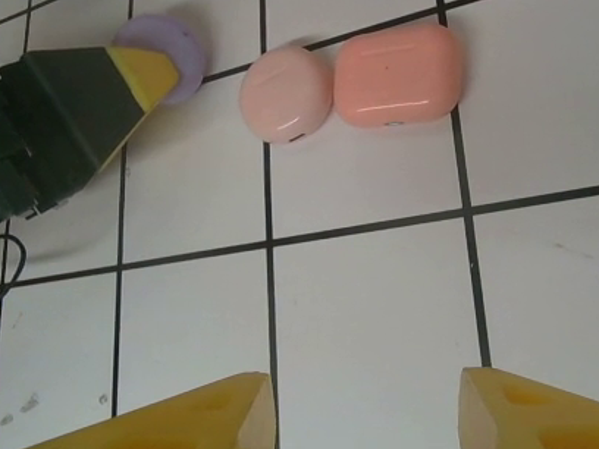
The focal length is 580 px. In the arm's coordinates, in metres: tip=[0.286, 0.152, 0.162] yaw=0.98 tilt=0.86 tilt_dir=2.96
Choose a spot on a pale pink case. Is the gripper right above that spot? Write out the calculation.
Pale pink case: at (287, 93)
Spot straight below the gripper: (530, 378)
Offset right in the picture ≈ -0.096 m
Offset up in the picture ≈ 0.132 m
Picture right, in the arm's axes = (cos(yaw), sin(yaw)) = (cos(0.98), sin(0.98)) = (0.557, 0.830)
Picture up, in the arm's axes = (-sin(yaw), cos(yaw)) = (-0.830, 0.557)
Move = offset right · picture right + offset up · picture up = -0.096 · (0.557, 0.830) + 0.132 · (-0.830, 0.557) = (-0.163, -0.006) m
New position = tip + move = (0.286, 0.152) + (-0.163, -0.006) = (0.123, 0.146) m
Distance to move = √((-0.163)² + (-0.006)²) = 0.163 m
Lined up (within 0.02 m)? 0.163 ≥ 0.02, so no
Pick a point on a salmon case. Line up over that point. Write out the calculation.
Salmon case: at (397, 75)
Spot straight below the gripper: (530, 378)
Offset right in the picture ≈ -0.039 m
Offset up in the picture ≈ 0.128 m
Picture right, in the arm's axes = (cos(yaw), sin(yaw)) = (cos(0.98), sin(0.98)) = (0.557, 0.830)
Picture up, in the arm's axes = (-sin(yaw), cos(yaw)) = (-0.830, 0.557)
Move = offset right · picture right + offset up · picture up = -0.039 · (0.557, 0.830) + 0.128 · (-0.830, 0.557) = (-0.128, 0.039) m
New position = tip + move = (0.286, 0.152) + (-0.128, 0.039) = (0.158, 0.191) m
Distance to move = √((-0.128)² + 0.039²) = 0.134 m
Already lined up (within 0.02 m)? 0.134 ≥ 0.02, so no
